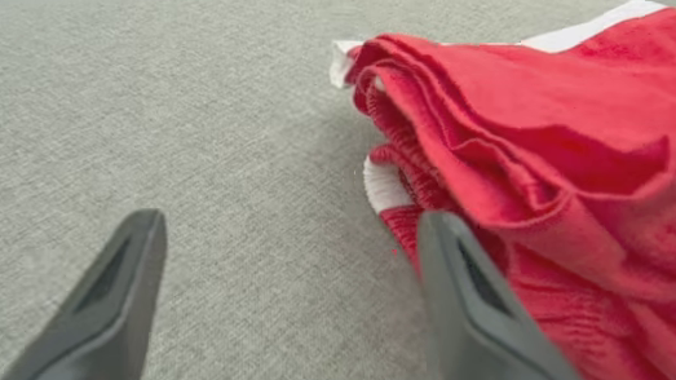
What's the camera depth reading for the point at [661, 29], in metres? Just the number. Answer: 0.261
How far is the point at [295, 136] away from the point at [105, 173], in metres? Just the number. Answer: 0.073
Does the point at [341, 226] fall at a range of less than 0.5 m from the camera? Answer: Yes
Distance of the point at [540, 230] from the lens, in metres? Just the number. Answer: 0.142
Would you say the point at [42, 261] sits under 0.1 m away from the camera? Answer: No
